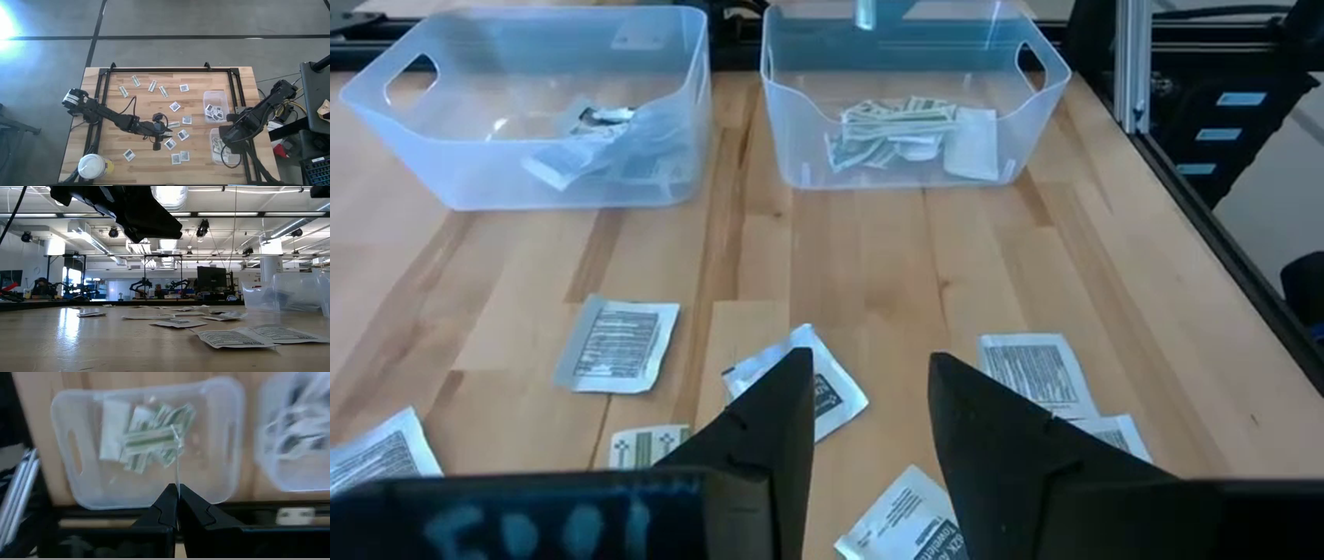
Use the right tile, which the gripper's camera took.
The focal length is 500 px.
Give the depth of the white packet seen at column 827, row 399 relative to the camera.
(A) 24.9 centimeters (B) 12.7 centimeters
(A)

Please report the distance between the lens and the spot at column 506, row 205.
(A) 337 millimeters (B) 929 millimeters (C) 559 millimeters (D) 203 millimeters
(A)

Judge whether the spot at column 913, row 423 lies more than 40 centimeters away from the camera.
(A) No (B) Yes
(A)

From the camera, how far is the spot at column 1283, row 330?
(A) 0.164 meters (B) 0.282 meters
(B)

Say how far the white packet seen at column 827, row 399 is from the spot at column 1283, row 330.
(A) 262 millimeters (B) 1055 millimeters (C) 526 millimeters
(A)

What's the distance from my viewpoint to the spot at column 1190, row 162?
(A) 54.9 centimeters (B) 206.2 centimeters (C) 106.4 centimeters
(A)

